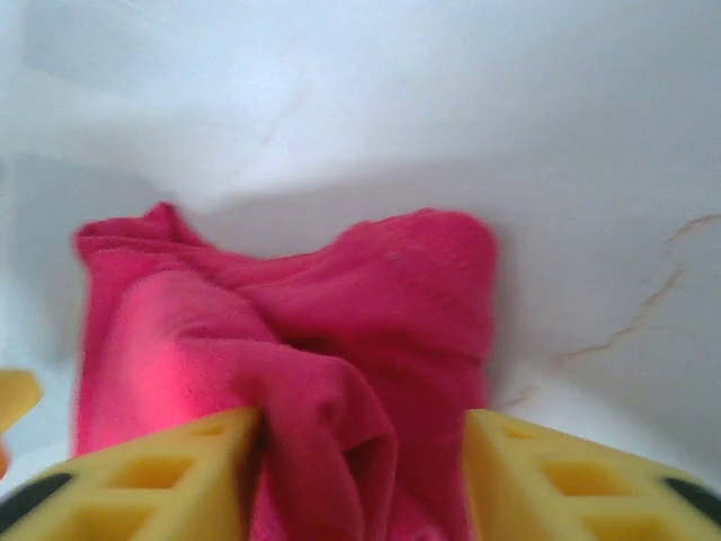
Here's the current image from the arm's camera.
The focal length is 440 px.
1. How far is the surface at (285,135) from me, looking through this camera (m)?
0.152 metres.
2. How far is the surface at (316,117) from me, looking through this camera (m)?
0.145 metres.
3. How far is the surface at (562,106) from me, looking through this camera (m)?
0.105 metres.
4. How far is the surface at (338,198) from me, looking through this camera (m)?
0.140 metres.
